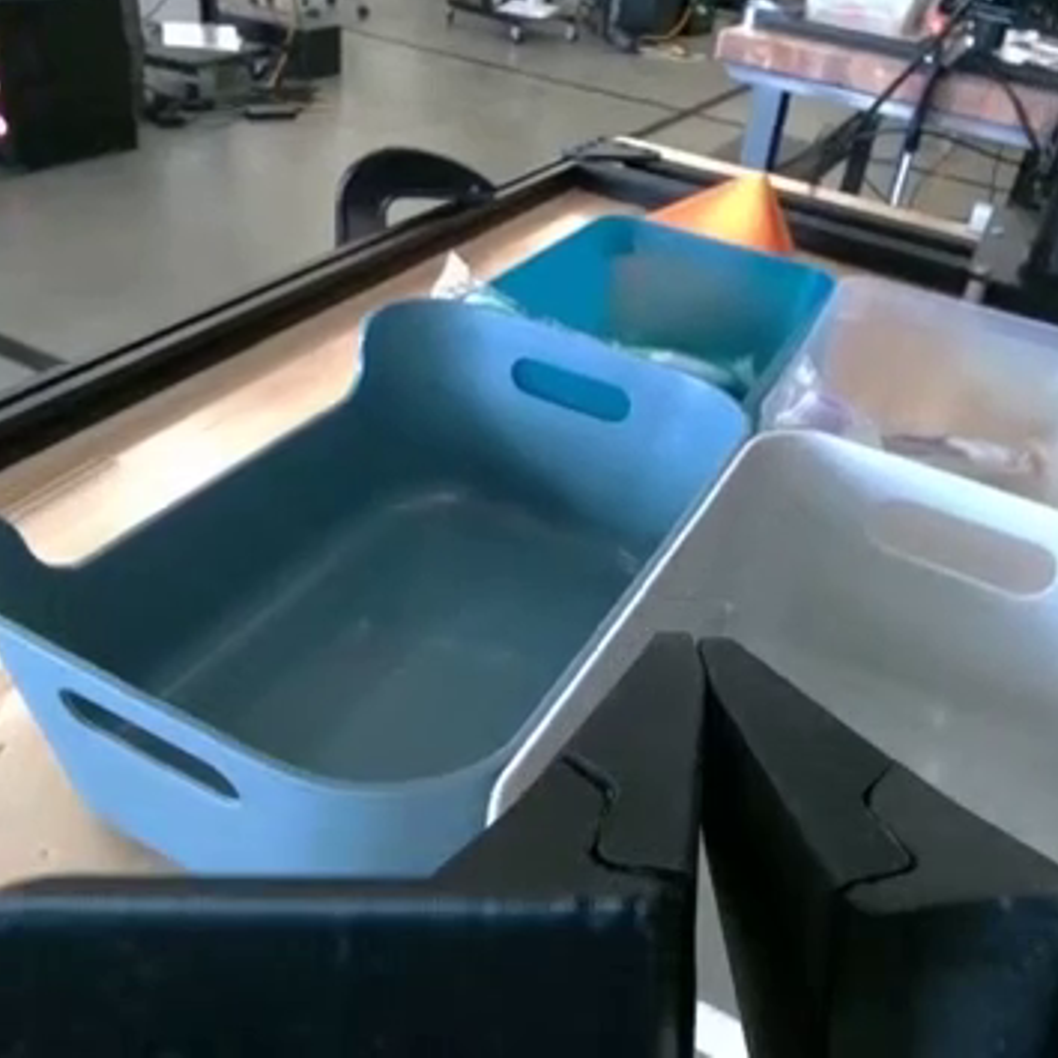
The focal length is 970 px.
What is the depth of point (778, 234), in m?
0.56
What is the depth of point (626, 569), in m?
0.36
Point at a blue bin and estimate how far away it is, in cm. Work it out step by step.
Position in the image: (288, 664)
Edge pixels: (65, 762), (745, 419)
Size in the image = sqrt((745 - 65)^2 + (762 - 419)^2) = 762 px
Physical size ≈ 21.9 cm
Distance = focal length * physical size / size in the image = 970 * 21.9 / 762 = 27.9 cm
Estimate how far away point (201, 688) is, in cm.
28.7
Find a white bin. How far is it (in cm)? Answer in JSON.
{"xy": [927, 360], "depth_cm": 48.8}
